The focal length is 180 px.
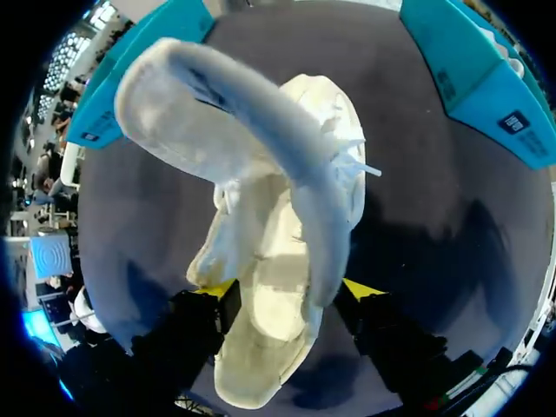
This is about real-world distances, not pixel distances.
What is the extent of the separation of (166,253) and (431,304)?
1.188 feet

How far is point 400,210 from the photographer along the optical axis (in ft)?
0.547

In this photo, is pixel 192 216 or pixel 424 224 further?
pixel 192 216

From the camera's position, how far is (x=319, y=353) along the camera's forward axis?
0.584 ft

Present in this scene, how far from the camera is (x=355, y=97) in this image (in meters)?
0.174

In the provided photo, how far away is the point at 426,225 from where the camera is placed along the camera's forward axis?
160 millimetres

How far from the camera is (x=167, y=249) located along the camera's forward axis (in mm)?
214

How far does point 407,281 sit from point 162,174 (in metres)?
0.349

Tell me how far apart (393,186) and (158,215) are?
12.01 inches

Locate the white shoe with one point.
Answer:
(278, 287)

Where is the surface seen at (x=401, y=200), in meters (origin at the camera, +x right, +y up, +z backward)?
(0.117, 0.014, -0.166)

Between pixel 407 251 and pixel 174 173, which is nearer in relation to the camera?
pixel 407 251

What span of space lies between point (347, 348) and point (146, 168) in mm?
392

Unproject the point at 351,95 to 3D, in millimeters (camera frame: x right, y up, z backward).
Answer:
(72, 138, -175)

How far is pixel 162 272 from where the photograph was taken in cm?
21.7

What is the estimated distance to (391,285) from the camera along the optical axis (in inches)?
6.57

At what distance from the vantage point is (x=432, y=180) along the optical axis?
0.523 feet
